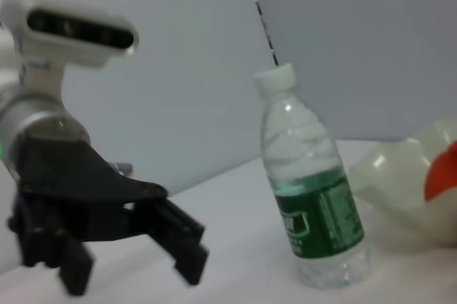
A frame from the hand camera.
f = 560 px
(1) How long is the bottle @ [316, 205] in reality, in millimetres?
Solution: 180 millimetres, roughly.
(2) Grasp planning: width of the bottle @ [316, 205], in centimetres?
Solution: About 5.9 centimetres.
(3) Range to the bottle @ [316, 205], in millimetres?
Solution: Roughly 434 millimetres from the viewpoint.
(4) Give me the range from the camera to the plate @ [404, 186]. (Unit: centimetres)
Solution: It's 55.3 centimetres away.
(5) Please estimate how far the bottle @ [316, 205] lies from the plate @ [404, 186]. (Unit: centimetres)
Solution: 16.0 centimetres
